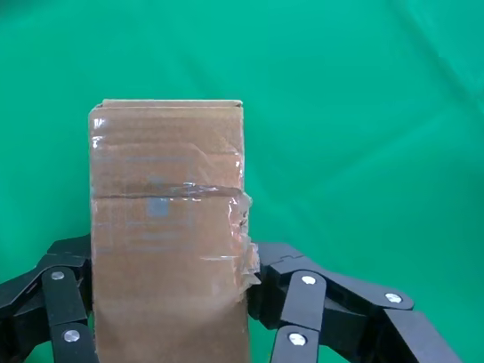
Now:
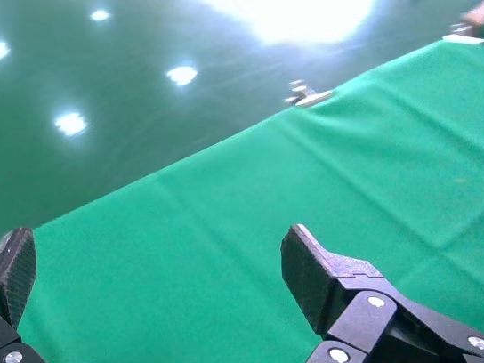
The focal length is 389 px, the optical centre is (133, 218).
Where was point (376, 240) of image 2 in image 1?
[396, 82]
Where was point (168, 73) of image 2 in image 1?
out of view
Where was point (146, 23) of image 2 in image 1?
out of view
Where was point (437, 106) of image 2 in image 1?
out of view
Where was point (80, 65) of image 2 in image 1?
out of view
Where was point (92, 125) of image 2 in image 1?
out of view
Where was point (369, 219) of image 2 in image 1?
[397, 52]
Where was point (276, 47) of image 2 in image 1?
out of view
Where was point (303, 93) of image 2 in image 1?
out of view
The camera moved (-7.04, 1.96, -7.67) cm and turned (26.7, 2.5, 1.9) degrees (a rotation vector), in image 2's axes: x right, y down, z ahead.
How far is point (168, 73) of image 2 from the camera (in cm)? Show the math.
In image 1: out of view, so can't triangulate
Estimated depth ≈ 70.3 cm
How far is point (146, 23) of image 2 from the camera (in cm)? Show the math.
In image 1: out of view, so can't triangulate
Estimated depth ≈ 77.8 cm
